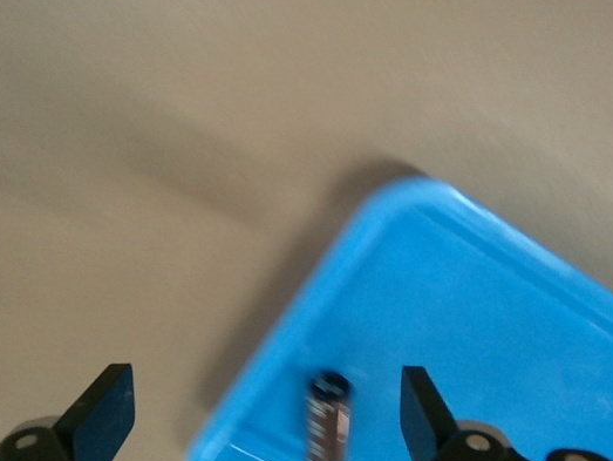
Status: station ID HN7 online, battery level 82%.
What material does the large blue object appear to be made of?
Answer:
Plastic.
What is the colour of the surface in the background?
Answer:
Beige or tan.
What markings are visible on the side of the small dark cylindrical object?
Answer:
It bears pale, blurred markings along its side.
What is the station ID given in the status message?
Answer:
HN7
Can you tell me which is farther away, point (610, 85) or the capacitor @ (327, 421)?
Answer:
capacitor @ (327, 421)
